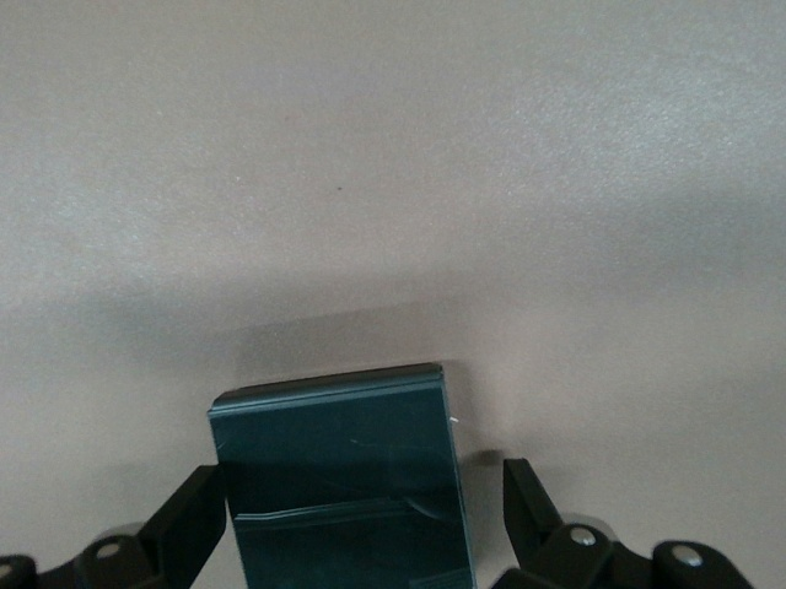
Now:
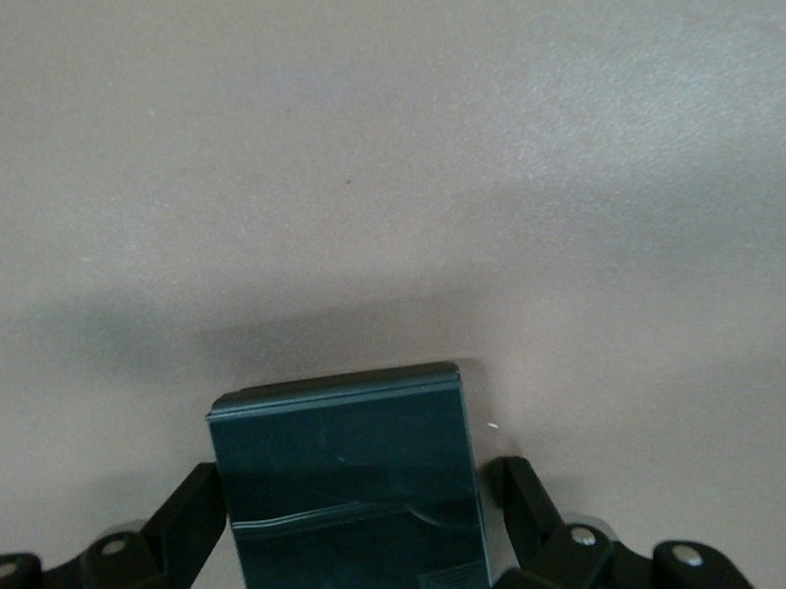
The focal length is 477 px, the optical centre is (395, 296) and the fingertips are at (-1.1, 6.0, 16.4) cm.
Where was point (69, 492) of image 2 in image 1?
[74, 481]
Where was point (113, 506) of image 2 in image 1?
[118, 495]
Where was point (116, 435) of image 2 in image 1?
[120, 424]
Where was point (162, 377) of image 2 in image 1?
[165, 370]
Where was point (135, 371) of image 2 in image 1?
[138, 362]
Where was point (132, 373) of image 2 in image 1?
[135, 364]
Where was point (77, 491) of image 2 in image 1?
[83, 480]
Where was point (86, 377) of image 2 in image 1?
[92, 366]
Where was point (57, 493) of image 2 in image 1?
[62, 482]
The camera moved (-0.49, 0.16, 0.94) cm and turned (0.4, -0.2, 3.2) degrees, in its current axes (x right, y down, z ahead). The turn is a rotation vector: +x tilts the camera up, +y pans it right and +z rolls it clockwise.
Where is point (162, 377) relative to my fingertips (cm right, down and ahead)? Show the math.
In image 1: (165, 370)
Lens distortion: small
Corrected for the turn = (165, 370) rotated by (-0.4, 0.2, -3.2) degrees = (171, 386)
Disparity in x = 171 - 162 = 9 px, too small to triangulate
Depth by eye ≈ 14.4 cm
Right of the camera = (x - centre x) * depth / focal length = (162 - 395) * 14.4 / 477 = -7.0 cm
Down from the camera = (y - centre y) * depth / focal length = (377 - 296) * 14.4 / 477 = 2.4 cm
Offset = (right, down, depth) - fingertips = (-7.0, 2.4, 14.4) - (-1.1, 6.0, 16.4) = (-5.9, -3.6, -2.0) cm
Between the fingers? no
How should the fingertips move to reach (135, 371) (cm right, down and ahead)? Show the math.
In image 1: (138, 362)
Lens distortion: small
Corrected for the turn = (138, 362) rotated by (-0.4, 0.2, -3.2) degrees = (144, 379)
Disparity in x = 144 - 135 = 9 px, too small to triangulate
Depth by eye ≈ 14.4 cm
Right of the camera = (x - centre x) * depth / focal length = (135 - 395) * 14.4 / 477 = -7.8 cm
Down from the camera = (y - centre y) * depth / focal length = (371 - 296) * 14.4 / 477 = 2.3 cm
Offset = (right, down, depth) - fingertips = (-7.8, 2.3, 14.4) - (-1.1, 6.0, 16.4) = (-6.7, -3.7, -2.0) cm
Between the fingers? no
